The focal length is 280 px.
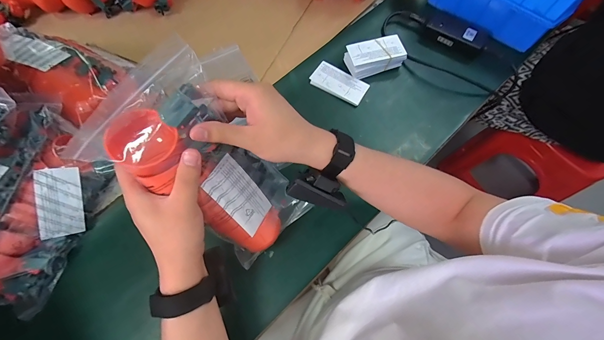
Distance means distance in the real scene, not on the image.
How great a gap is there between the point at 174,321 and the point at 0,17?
2.475 ft

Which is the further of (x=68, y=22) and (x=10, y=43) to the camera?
(x=68, y=22)

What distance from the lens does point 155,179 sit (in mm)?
276

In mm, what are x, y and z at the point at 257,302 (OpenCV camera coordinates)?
(-64, 190, 406)

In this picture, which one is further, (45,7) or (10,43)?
(45,7)

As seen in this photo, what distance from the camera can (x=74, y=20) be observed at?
0.622 metres

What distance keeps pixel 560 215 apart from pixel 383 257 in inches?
13.74

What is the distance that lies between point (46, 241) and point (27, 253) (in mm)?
24

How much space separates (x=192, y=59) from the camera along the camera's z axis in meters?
0.270

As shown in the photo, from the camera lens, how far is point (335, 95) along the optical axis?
53.1cm

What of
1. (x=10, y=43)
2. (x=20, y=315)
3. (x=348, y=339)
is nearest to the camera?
(x=348, y=339)

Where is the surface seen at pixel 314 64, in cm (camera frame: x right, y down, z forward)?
(2.4, -20.7, 55.5)

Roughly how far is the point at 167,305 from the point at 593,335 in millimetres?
333

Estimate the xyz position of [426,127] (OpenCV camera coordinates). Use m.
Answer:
(0.223, -0.076, 0.505)

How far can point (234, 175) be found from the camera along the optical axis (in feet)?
1.075

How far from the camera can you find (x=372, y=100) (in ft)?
1.752

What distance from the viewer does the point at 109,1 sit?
0.599 meters

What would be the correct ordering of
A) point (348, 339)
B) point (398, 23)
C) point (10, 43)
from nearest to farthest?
point (348, 339), point (10, 43), point (398, 23)

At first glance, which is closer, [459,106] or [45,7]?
[459,106]

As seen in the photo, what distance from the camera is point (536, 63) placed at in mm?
757

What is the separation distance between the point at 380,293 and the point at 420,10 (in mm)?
601

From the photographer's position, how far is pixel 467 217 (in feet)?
1.150

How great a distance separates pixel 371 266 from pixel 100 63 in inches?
23.99
